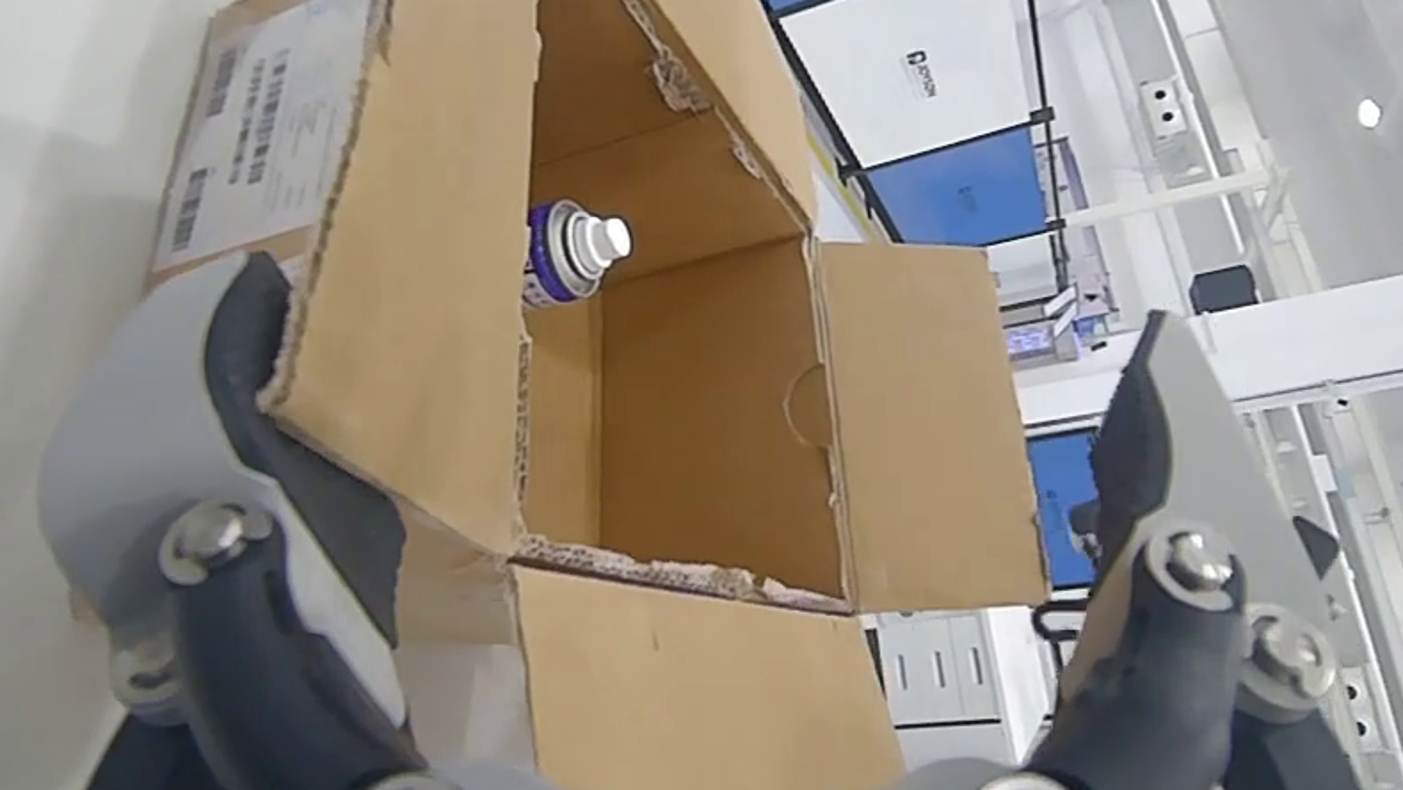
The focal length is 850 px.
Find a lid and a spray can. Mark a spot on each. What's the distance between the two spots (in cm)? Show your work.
Lid: at (936, 472), depth ≈ 50.1 cm
Spray can: at (571, 244), depth ≈ 37.7 cm
Gap across the image ≈ 23.2 cm
Depth gap = 50.1 - 37.7 = 12.4 cm
Total distance = √(gap across the image² + depth gap²) = √(23.2² + 12.4²) = 26.3 cm
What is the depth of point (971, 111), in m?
4.098
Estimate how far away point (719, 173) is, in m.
0.485
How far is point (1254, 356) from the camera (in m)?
5.825
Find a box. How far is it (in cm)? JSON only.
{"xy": [777, 420], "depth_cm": 52.1}
